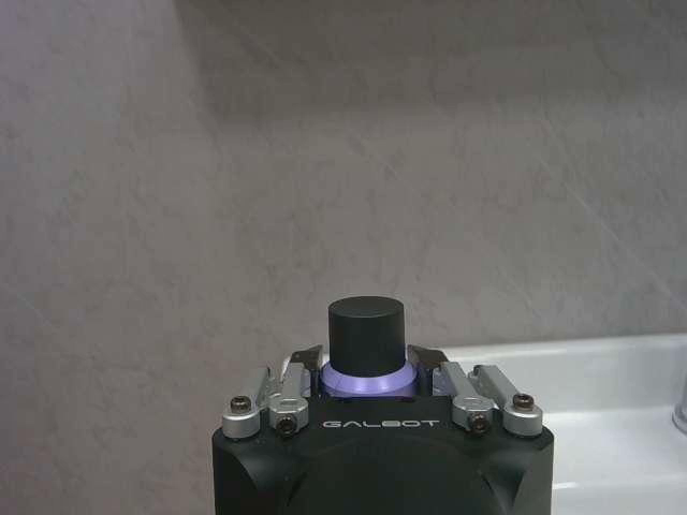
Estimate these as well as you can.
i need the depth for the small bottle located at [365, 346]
0.183 m

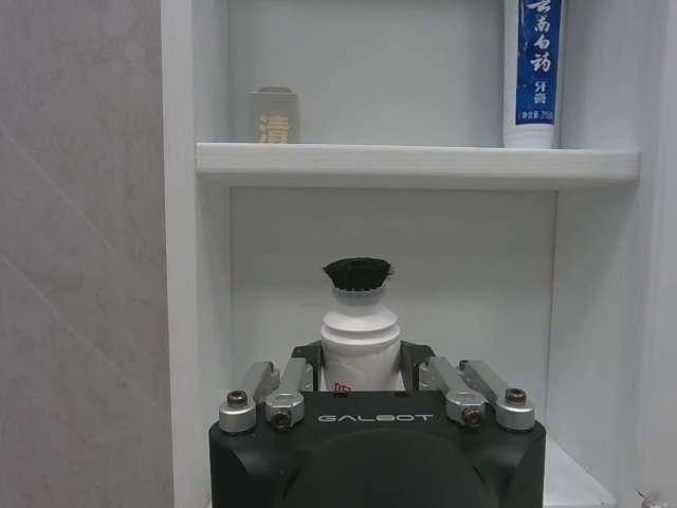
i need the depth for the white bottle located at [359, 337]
0.208 m

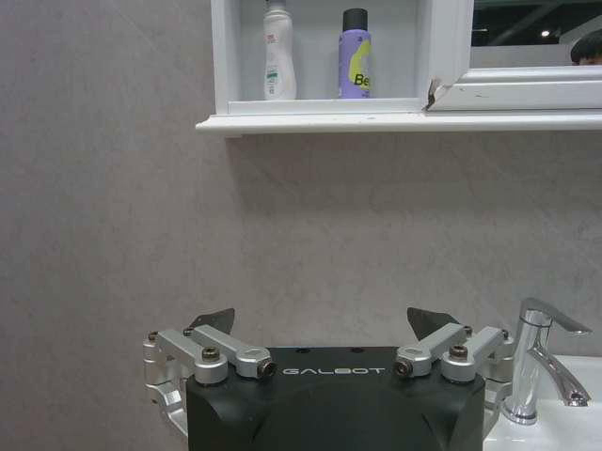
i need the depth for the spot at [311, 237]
0.628 m

